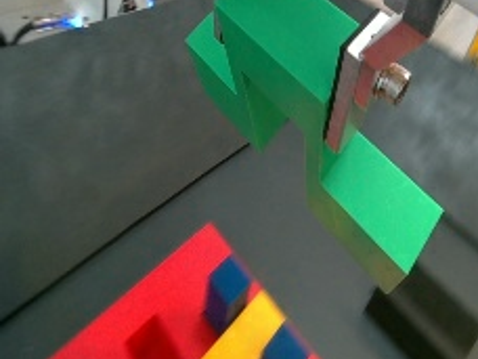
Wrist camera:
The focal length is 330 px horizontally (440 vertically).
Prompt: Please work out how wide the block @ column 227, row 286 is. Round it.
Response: 5 cm

